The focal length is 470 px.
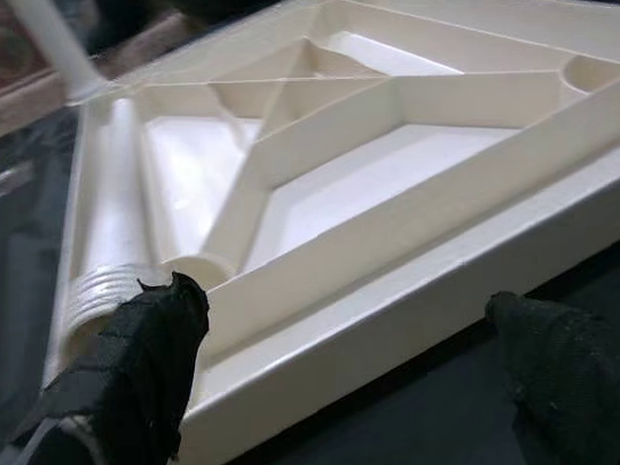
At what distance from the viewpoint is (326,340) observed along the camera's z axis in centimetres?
13.7

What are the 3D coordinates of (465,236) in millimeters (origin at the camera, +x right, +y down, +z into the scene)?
(52, 1, 155)

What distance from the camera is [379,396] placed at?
15.5cm

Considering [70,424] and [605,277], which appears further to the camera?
[605,277]

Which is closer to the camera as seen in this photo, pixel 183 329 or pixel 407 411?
pixel 183 329

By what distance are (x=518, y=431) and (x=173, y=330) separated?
68 mm

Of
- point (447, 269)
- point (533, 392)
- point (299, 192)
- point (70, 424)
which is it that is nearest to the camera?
point (70, 424)

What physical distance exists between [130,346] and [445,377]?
0.113 metres

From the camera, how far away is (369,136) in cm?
26.0

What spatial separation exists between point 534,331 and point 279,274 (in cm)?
8.3

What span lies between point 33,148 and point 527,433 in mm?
665

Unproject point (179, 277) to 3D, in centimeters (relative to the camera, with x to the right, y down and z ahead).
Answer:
(-2.7, 1.0, 9.9)

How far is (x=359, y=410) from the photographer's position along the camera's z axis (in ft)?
0.503

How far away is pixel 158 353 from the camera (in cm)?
7.8

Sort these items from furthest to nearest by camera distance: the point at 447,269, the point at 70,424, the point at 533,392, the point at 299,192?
the point at 299,192 > the point at 447,269 > the point at 533,392 > the point at 70,424

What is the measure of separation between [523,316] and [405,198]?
0.070 meters

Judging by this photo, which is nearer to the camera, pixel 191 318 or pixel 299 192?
pixel 191 318

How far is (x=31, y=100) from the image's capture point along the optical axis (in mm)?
903

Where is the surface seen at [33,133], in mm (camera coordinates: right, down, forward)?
(-382, -137, 664)

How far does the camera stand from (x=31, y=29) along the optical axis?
1.419 feet

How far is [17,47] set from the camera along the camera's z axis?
0.894m

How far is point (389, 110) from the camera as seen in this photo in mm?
256

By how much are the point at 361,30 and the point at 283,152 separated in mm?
203
